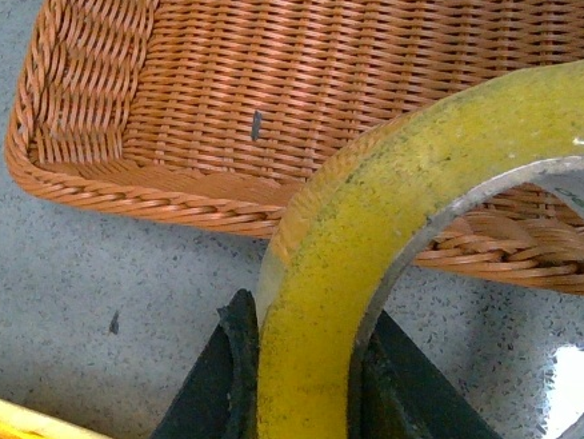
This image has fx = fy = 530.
the spot at pixel (203, 140) distance from lens ... 29.9 centimetres
the spot at pixel (106, 192) distance from lens ... 24.5 centimetres
the spot at pixel (578, 434) distance from lens ... 13.4 centimetres
the spot at pixel (503, 291) distance from lens ... 25.3 centimetres
the spot at pixel (375, 410) distance from lens ... 8.0 centimetres
the spot at pixel (183, 332) distance from lens ... 28.8 centimetres
the spot at pixel (422, 12) depth (from camera) ... 28.4 centimetres
